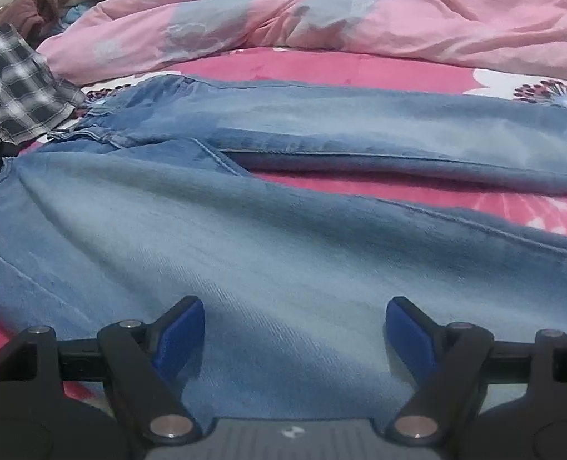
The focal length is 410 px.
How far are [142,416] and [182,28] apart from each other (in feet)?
2.271

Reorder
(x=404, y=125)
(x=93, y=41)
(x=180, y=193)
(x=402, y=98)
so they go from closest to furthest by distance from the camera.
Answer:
(x=180, y=193), (x=404, y=125), (x=402, y=98), (x=93, y=41)

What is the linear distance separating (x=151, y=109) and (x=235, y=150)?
0.593ft

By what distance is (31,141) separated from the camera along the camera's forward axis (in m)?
0.452

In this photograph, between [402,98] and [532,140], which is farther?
[402,98]

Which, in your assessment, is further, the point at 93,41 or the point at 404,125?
the point at 93,41

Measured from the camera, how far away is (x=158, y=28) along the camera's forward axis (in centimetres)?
62.1

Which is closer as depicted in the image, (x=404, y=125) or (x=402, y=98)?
(x=404, y=125)

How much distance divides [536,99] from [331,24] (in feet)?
1.075

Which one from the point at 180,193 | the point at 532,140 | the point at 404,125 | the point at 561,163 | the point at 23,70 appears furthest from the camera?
the point at 23,70

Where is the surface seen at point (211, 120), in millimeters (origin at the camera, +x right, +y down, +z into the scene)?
(-63, -94, 348)

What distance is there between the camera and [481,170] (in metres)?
0.251

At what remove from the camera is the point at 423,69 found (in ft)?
1.540

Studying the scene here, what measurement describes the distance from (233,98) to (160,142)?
0.144m

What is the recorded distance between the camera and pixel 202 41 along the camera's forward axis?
25.37 inches

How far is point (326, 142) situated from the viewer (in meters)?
0.294

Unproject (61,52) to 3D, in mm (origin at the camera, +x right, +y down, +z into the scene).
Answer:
(-391, -305, 606)

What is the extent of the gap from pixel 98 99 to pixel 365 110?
16.70 inches

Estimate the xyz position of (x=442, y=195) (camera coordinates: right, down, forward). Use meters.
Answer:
(0.099, -0.021, 0.245)

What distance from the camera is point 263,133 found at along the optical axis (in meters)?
0.304

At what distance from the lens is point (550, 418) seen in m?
0.052

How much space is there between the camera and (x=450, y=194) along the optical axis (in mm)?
245

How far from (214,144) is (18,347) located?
0.236 meters
